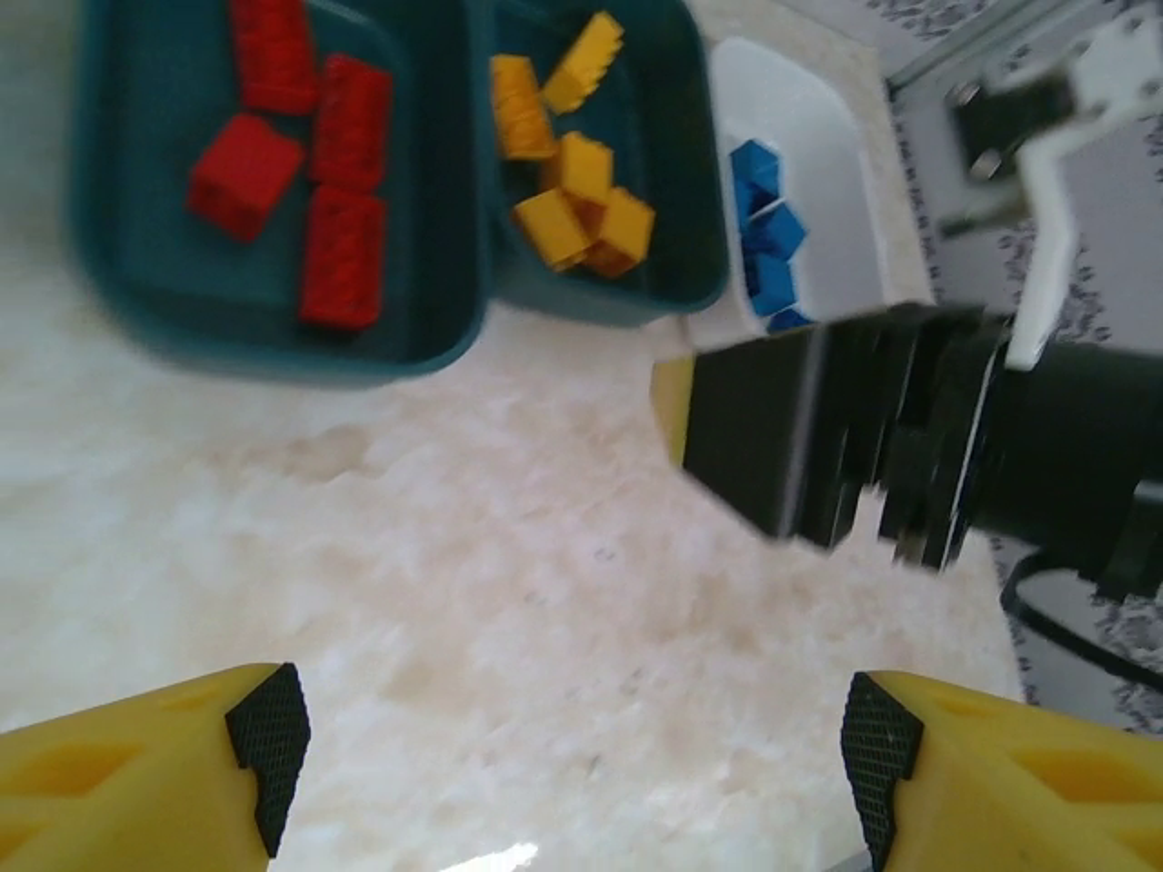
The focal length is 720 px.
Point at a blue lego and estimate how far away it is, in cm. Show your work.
Location: (769, 273)
Opposite edges: (765, 255), (777, 314)
Size in pixels = √((777 - 765)² + (314 - 255)²) = 60 px
True size ≈ 4.3 cm
Distance from the camera = focal length × true size / size in pixels = 720 × 4.3 / 60 = 51.6 cm
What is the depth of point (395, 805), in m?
0.321
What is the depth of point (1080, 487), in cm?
17.1
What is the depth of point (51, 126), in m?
0.306
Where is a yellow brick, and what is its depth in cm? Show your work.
Location: (551, 226)
Opposite edges: (535, 197), (572, 266)
Size in pixels = √((572 - 535)² + (266 - 197)²) = 78 px
True size ≈ 4.3 cm
Distance from the camera = focal length × true size / size in pixels = 720 × 4.3 / 78 = 39.7 cm
